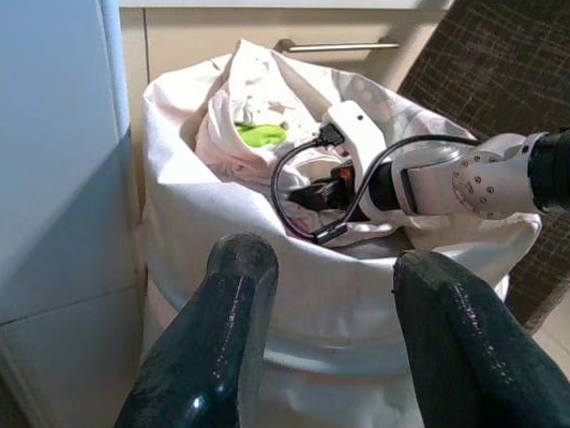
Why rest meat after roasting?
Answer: Resting lets the juices settle so that less runs out when the meat is cut.
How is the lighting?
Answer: Bright, with strong shadows.
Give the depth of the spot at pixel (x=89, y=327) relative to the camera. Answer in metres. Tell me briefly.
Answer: Estimated at 0.447 m.
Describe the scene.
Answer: A white robot arm reaches from the right into a large white fabric-lined basket holding pale cloth and something bright green. Two dark gripper fingers are in the foreground. Behind the basket are a pale cabinet front with a metal handle and a dark textured surface.
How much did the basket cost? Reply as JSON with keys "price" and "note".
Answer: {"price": null, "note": "The photo doesn't show what the basket cost."}
